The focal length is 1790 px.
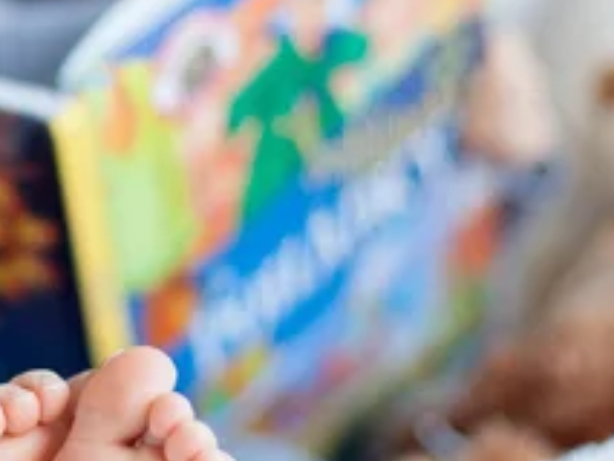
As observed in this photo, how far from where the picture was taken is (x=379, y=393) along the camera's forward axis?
0.96 metres

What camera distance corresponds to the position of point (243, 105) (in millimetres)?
787

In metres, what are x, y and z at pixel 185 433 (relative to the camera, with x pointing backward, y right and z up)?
(-0.58, -0.04, -0.07)

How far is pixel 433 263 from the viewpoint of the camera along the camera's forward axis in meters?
0.98

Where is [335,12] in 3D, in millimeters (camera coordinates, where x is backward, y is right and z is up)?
(-827, 13, 100)

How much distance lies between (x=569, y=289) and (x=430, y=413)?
15cm

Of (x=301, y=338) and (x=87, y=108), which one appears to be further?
(x=301, y=338)

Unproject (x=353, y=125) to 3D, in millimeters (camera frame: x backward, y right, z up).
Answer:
(-863, 22, 51)

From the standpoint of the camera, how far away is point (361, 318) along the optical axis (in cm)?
92

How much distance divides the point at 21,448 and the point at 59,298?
153 millimetres

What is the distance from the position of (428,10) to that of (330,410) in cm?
21

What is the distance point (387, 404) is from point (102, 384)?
403 millimetres

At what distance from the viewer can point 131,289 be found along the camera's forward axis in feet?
2.46

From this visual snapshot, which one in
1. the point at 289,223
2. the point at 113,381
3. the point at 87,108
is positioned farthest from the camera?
the point at 289,223

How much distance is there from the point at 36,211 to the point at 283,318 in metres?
0.18

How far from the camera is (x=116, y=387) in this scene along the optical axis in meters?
0.58

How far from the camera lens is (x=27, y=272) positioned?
0.74 m

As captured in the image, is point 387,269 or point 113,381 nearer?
point 113,381

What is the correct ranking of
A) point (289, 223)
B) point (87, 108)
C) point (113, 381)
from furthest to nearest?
point (289, 223) > point (87, 108) > point (113, 381)

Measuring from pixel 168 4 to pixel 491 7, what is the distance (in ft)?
1.28

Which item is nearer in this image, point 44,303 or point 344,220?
point 44,303

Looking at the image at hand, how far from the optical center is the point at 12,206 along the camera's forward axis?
2.35 ft

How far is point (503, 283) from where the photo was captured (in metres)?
1.11
